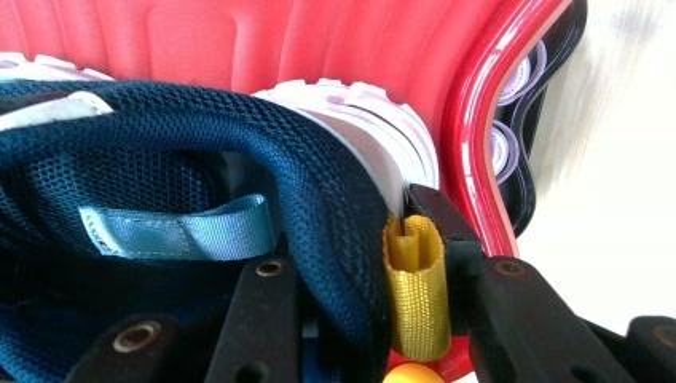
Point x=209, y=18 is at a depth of fourteen centimetres.
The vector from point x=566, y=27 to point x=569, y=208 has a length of twenty-one centimetres.
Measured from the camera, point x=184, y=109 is eight centimetres away.
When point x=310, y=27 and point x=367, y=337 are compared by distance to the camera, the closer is point x=367, y=337.
